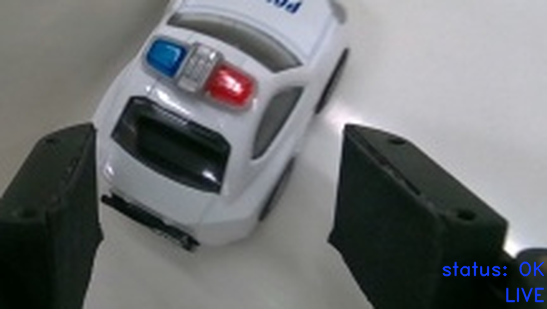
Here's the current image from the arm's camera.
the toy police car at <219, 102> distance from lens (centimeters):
10.8
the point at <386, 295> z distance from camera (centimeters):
8.6
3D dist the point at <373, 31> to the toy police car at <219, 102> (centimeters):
5.2
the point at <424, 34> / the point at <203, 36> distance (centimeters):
5.8
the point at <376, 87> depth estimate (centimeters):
13.9
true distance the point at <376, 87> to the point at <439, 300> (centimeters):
7.2
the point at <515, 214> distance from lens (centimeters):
13.3
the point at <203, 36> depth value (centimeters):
11.2
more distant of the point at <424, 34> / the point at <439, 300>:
point at <424, 34>
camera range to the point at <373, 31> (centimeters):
14.1
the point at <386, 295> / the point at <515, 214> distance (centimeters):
6.0
